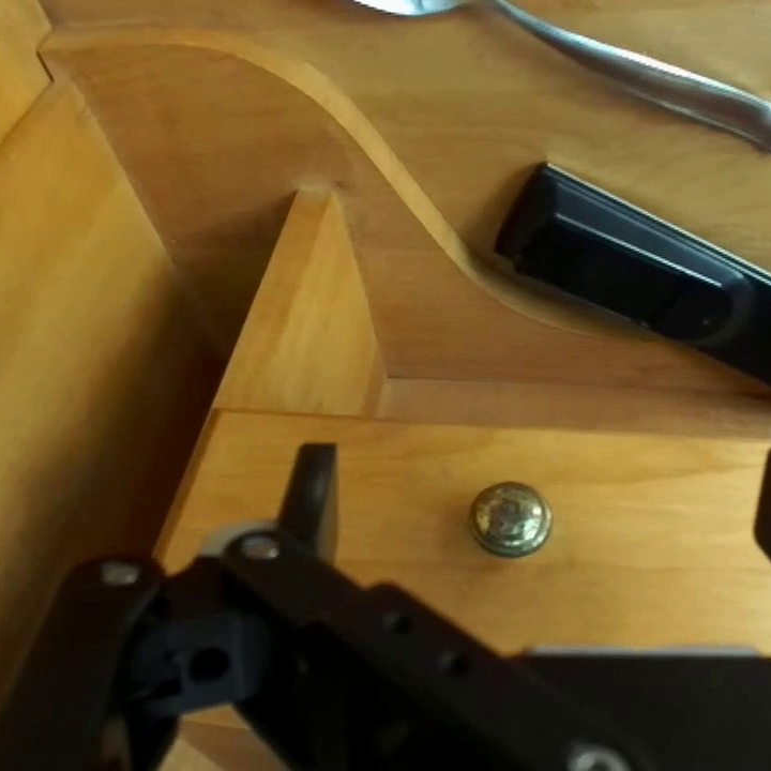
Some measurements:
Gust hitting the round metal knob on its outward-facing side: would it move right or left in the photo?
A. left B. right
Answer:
A
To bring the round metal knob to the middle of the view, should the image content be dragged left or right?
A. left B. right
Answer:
A
